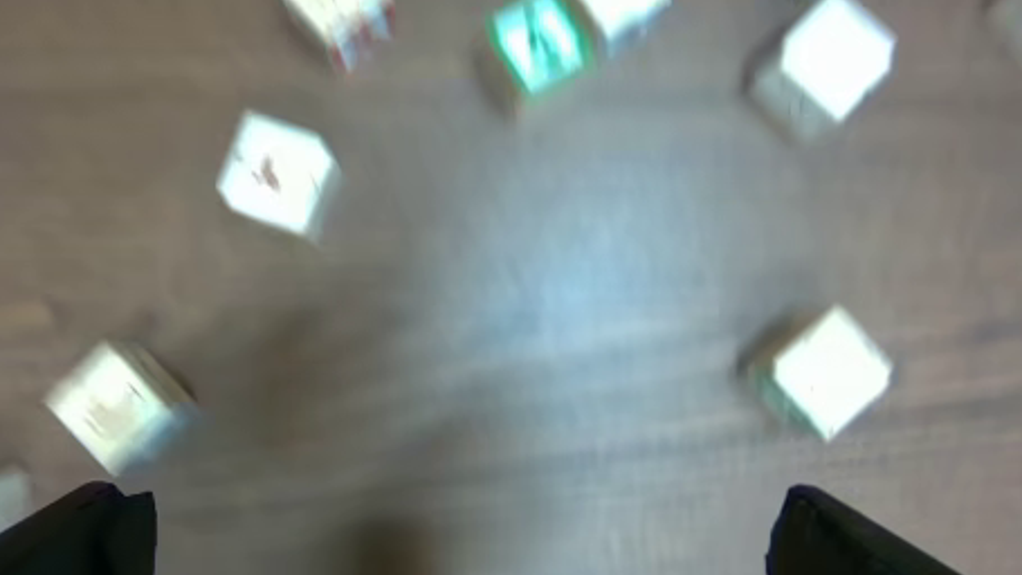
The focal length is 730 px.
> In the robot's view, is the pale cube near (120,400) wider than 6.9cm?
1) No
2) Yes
1
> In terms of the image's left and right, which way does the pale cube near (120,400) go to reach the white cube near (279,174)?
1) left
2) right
2
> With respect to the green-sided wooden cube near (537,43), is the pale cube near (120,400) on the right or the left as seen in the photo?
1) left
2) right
1
